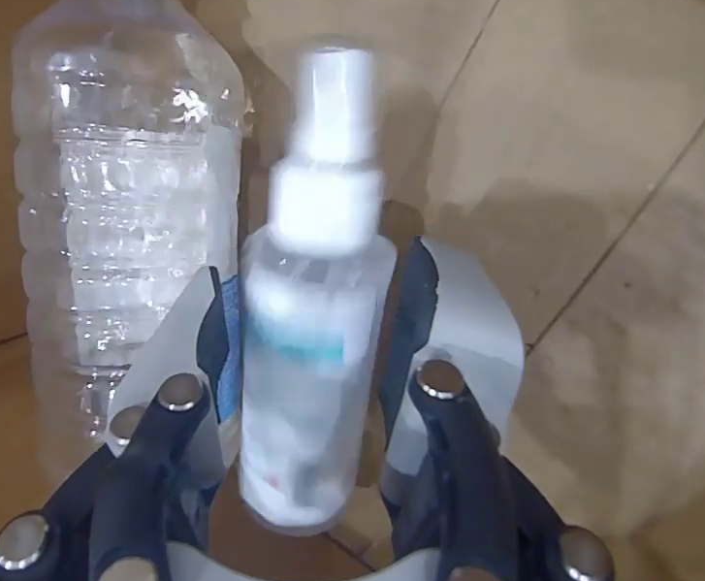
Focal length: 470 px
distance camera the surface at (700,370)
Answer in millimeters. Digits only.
129
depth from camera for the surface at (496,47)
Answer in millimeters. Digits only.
123
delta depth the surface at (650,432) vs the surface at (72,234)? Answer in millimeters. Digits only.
23
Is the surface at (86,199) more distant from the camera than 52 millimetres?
Yes.
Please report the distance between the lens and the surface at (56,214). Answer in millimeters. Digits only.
113
